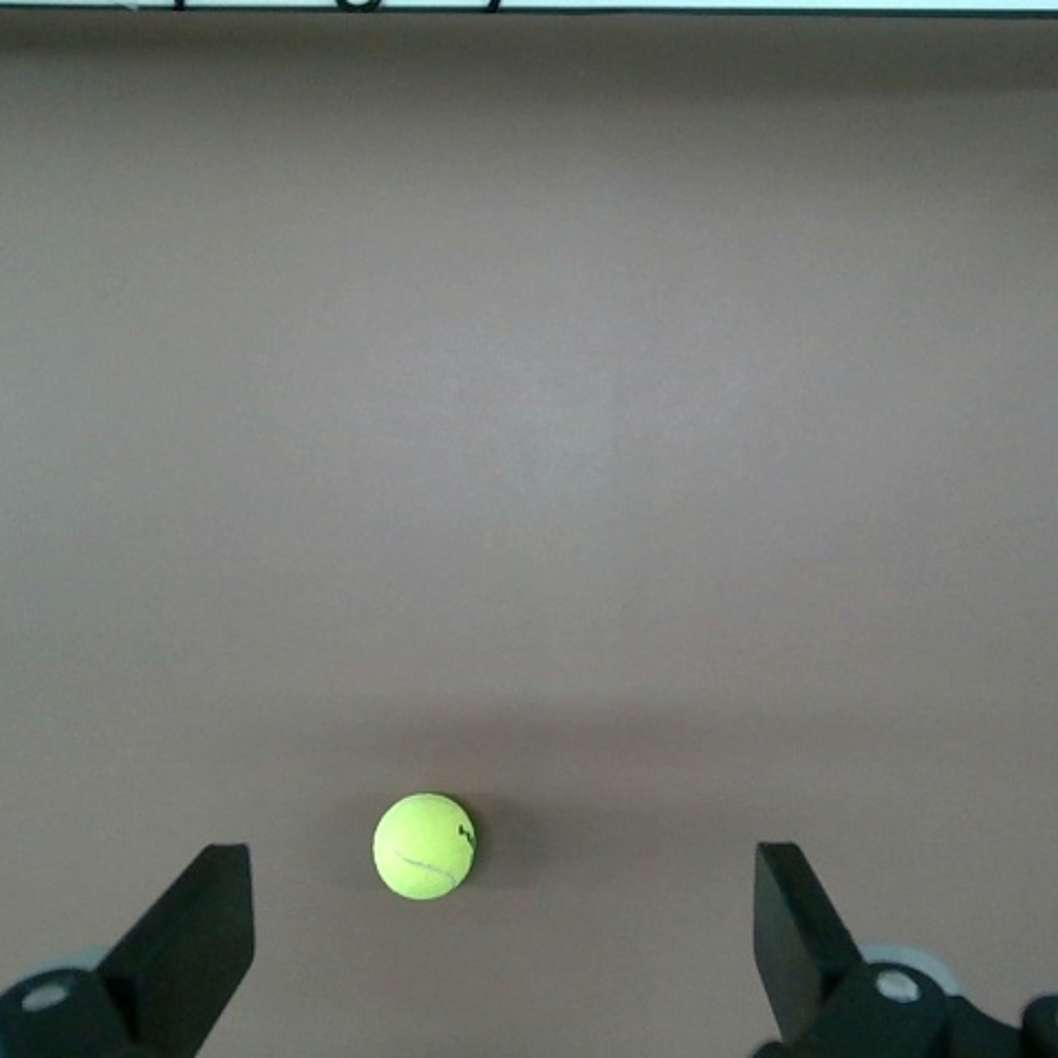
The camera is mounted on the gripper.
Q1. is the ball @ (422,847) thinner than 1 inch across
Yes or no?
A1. No.

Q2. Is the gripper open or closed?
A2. The gripper is open, with its two fingers spread apart.

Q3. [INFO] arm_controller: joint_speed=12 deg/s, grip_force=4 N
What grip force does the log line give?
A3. The log line gives a grip force of 4 N.

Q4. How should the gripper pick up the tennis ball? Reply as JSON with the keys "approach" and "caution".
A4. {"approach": "Center the fingers on either side of the ball and close them slowly.", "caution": "Avoid bumping the ball, as it can roll away."}

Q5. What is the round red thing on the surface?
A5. It's yellow-green, not red: a tennis ball.

